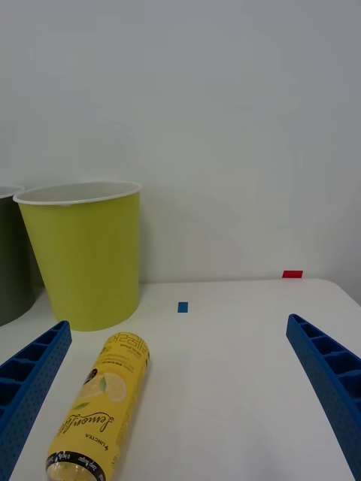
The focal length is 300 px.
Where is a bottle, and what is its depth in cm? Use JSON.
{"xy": [93, 434], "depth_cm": 26.2}
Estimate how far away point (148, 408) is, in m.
0.355
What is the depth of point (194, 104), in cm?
52.9
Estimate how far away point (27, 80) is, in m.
0.515
